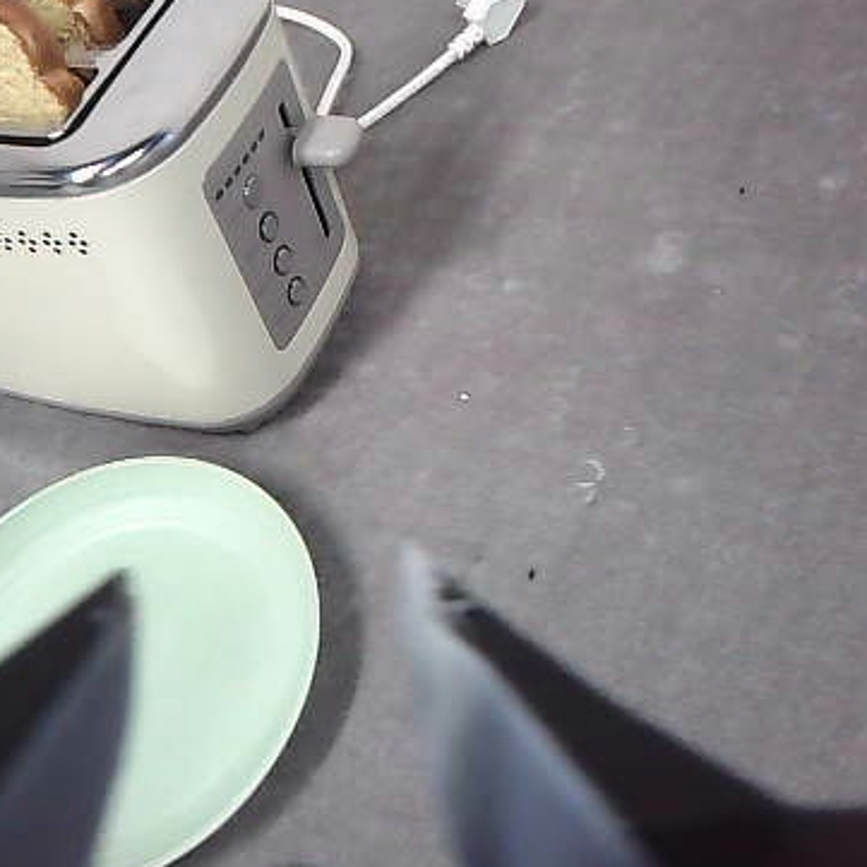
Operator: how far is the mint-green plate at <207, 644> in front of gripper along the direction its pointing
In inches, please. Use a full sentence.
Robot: In the pointing direction, the distance still to close between the jaws and the mint-green plate at <207, 644> is 11 in.
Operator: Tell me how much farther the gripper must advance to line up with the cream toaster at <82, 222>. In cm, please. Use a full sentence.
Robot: The forward distance from the fingertips along the gripper's axis to the cream toaster at <82, 222> is 31 cm.
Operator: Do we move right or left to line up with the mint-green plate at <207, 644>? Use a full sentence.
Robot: With respect to the fingers, the mint-green plate at <207, 644> is located on the left.
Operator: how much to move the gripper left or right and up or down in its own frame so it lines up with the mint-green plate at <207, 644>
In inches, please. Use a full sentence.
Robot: The in-plane displacement from the gripper axis to the mint-green plate at <207, 644> amounts to 1 in left and 8 in down.
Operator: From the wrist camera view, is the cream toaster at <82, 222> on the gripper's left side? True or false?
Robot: true
